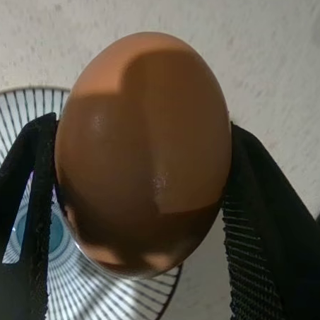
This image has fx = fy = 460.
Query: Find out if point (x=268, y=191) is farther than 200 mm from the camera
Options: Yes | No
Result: No
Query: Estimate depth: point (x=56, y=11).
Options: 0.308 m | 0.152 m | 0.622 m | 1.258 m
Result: 0.308 m
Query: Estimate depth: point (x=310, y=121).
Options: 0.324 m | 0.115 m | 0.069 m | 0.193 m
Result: 0.324 m
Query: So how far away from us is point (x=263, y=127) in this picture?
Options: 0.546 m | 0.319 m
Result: 0.319 m
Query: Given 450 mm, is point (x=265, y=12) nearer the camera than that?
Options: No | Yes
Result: Yes
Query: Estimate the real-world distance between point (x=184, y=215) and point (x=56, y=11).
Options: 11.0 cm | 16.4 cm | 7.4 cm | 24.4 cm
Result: 24.4 cm
